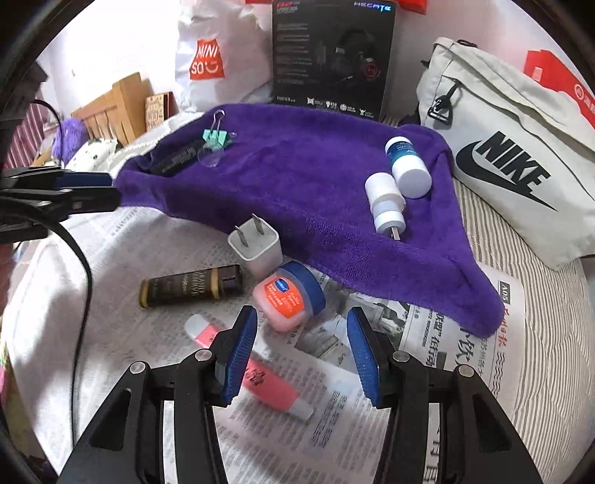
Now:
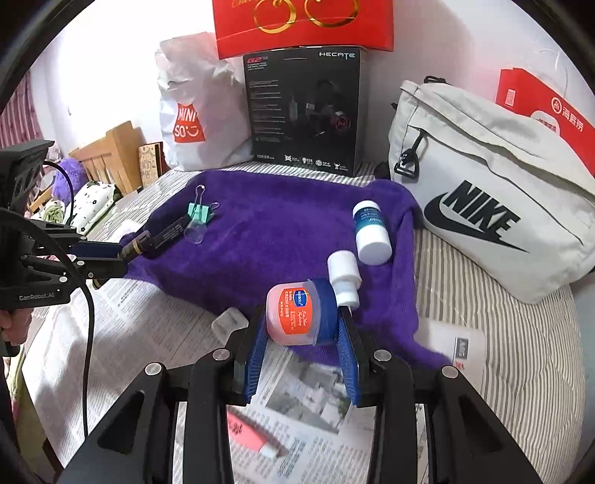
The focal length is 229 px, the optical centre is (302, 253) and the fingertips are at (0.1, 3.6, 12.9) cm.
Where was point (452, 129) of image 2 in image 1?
[485, 86]
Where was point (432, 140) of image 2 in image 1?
[466, 92]
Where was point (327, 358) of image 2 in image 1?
[373, 285]
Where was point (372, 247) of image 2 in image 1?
[413, 174]
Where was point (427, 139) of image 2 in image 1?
[461, 90]
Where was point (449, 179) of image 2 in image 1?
[482, 129]
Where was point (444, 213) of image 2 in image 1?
[477, 161]
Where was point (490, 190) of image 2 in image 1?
[522, 143]
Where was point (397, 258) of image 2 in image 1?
[437, 192]
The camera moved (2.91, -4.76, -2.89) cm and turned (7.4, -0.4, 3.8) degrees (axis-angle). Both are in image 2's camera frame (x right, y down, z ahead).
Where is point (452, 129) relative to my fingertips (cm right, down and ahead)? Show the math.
In image 1: (485, 86)
Lens distortion: too large to triangulate
Depth by eye ≈ 20.2 cm
Right of the camera ≈ 18.1 cm
Down from the camera ≈ -14.9 cm
From the fingertips = (right, down, depth) - fingertips = (18.1, -14.9, 20.2) - (0.1, 3.6, 12.9) = (18.0, -18.5, 7.3) cm
Between the fingers? no
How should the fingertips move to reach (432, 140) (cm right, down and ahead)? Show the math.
In image 1: (466, 92)
Lens distortion: too large to triangulate
Depth by eye ≈ 22.1 cm
Right of the camera ≈ 15.8 cm
Down from the camera ≈ -13.6 cm
From the fingertips = (right, down, depth) - fingertips = (15.8, -13.6, 22.1) - (0.1, 3.6, 12.9) = (15.7, -17.2, 9.2) cm
Between the fingers? no
